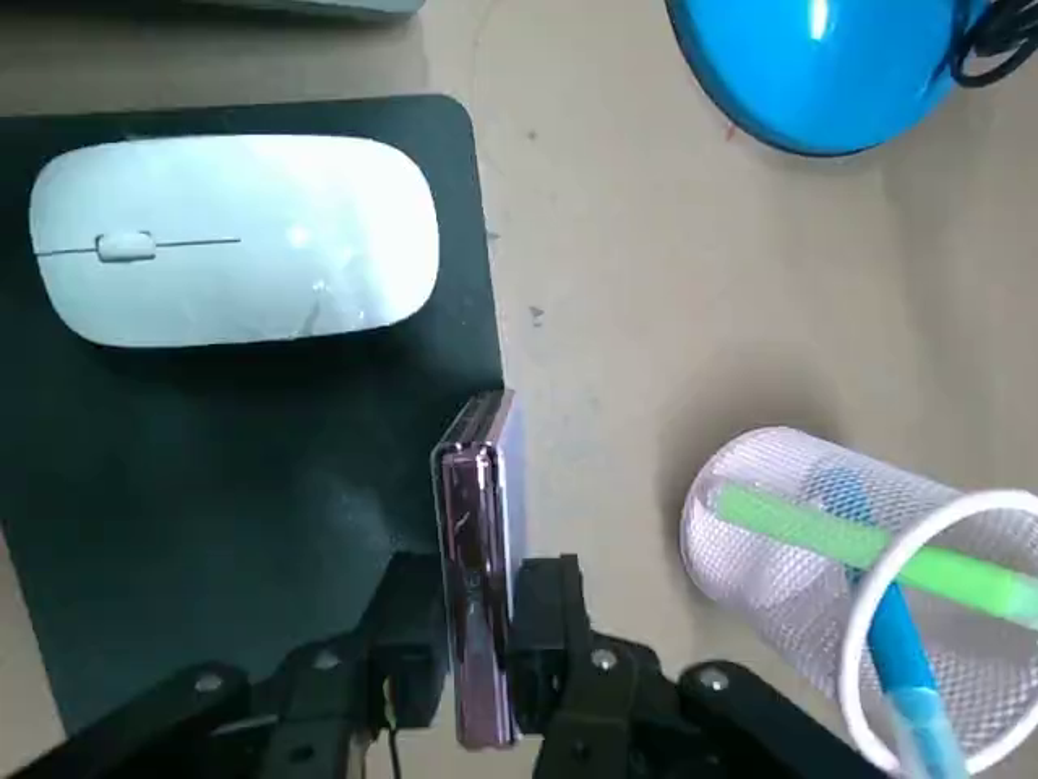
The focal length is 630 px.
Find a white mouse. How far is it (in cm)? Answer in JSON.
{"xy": [234, 241], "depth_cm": 17.4}
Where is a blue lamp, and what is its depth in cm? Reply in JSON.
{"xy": [845, 64], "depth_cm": 23.0}
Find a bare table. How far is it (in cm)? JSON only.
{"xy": [615, 325], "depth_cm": 23.6}
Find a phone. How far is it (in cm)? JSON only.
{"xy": [474, 568], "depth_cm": 12.4}
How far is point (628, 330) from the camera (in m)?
0.238
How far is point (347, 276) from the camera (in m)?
0.185
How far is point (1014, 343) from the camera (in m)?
0.290
